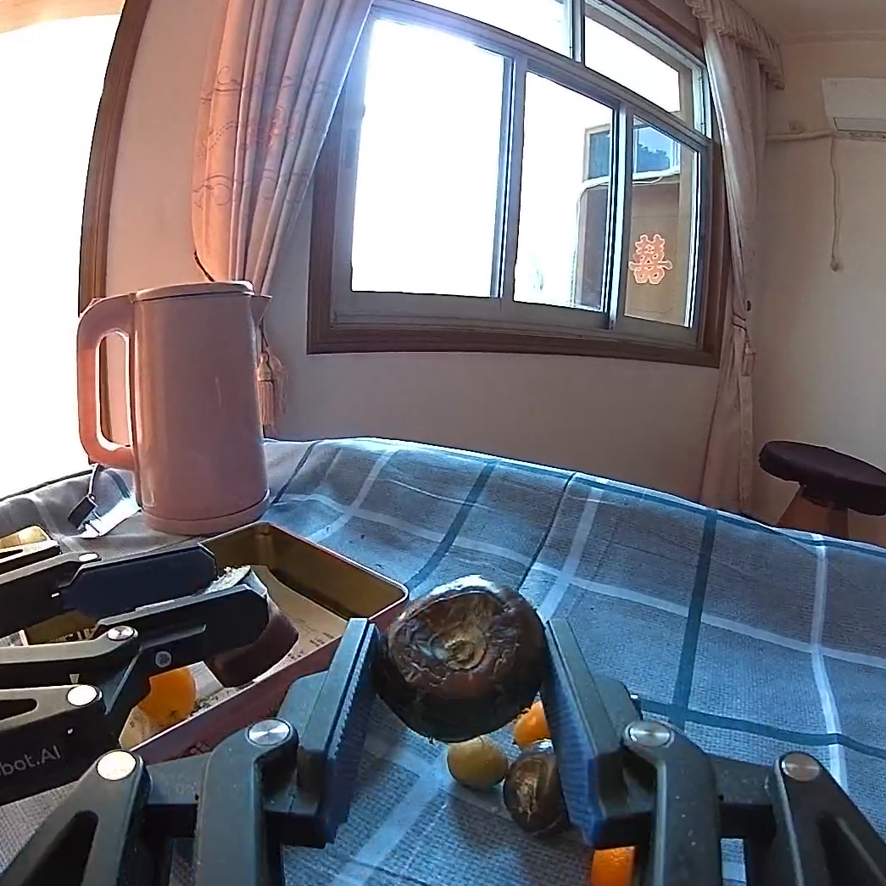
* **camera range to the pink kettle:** 430 mm
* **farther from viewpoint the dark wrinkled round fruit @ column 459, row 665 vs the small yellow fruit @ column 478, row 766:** the small yellow fruit
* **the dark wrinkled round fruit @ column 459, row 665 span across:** 37 mm
